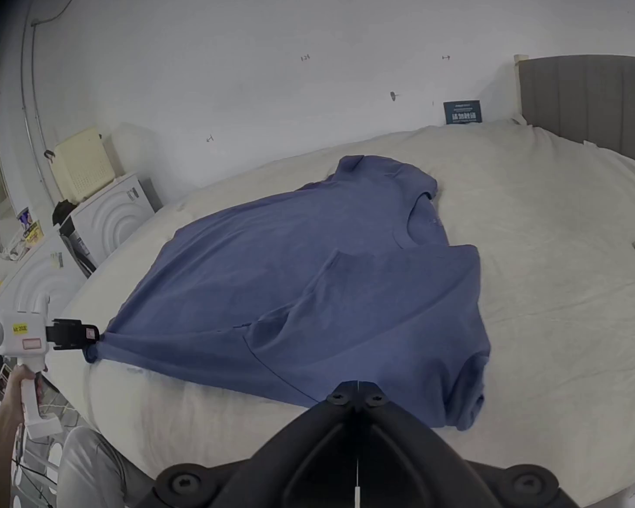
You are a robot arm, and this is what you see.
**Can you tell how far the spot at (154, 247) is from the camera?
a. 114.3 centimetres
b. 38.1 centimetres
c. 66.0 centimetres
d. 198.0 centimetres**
c.

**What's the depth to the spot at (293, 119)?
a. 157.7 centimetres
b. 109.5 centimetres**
b.

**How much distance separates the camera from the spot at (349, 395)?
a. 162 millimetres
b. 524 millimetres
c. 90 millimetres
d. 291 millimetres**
c.

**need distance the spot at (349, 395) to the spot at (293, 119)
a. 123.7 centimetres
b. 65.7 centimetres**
a.

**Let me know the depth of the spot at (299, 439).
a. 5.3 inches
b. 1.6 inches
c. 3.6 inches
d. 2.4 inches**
d.

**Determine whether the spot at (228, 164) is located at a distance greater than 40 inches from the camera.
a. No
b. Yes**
b.

